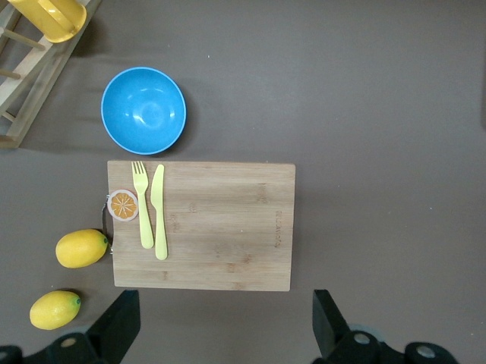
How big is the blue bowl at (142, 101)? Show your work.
True size ≈ 13.6 cm
Edge pixels: (143, 67), (143, 154)
Size in the image = 154 - 67 = 87 px
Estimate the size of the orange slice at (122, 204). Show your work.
True size ≈ 5.6 cm
Edge pixels: (122, 189), (122, 221)
Size in the image = 221 - 189 = 32 px
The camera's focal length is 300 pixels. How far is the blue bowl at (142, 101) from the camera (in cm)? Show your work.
Distance from the camera = focal length · true size / size in the image = 300 · 13.6 / 87 = 46.9 cm
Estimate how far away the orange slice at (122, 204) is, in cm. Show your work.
Distance from the camera = focal length · true size / size in the image = 300 · 5.6 / 32 = 52.5 cm
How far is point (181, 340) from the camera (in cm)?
57.7
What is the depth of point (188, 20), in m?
0.490
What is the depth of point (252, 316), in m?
0.567
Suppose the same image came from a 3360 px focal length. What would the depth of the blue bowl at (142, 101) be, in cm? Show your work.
Distance from the camera = focal length · true size / size in the image = 3360 · 13.6 / 87 = 525.2 cm
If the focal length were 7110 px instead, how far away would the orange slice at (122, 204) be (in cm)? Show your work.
Distance from the camera = focal length · true size / size in the image = 7110 · 5.6 / 32 = 1244.2 cm
